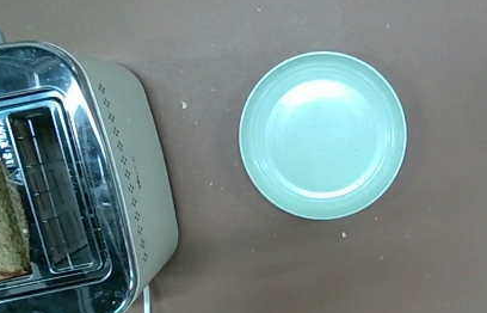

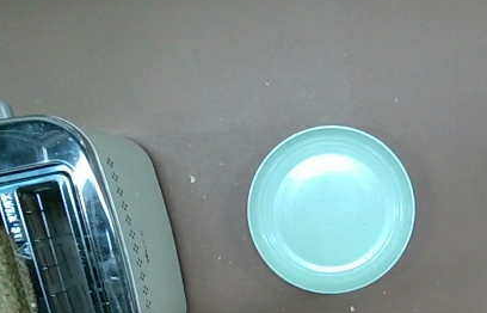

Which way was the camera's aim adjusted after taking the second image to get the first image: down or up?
Down.

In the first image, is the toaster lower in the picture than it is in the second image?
No.

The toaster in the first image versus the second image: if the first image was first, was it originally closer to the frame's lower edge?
No.

